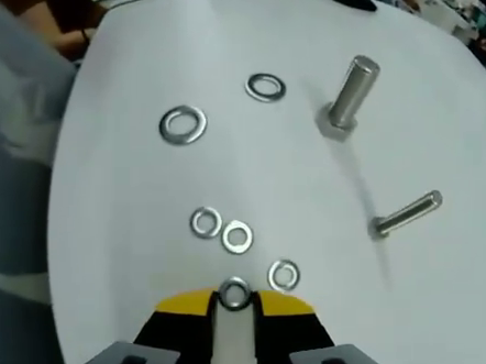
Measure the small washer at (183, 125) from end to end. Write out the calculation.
Real size ≈ 3.6 cm
Edges: (159, 125), (206, 125)
Apparent size = 206 - 159 = 47 px
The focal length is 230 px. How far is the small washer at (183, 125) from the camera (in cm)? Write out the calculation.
Distance = focal length * real size / apparent size = 230 * 3.6 / 47 = 17.6 cm
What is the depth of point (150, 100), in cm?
18.1
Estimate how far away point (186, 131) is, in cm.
16.7
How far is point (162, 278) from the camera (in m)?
0.127
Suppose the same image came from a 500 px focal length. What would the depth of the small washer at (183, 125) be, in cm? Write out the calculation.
Distance = focal length * real size / apparent size = 500 * 3.6 / 47 = 38.3 cm
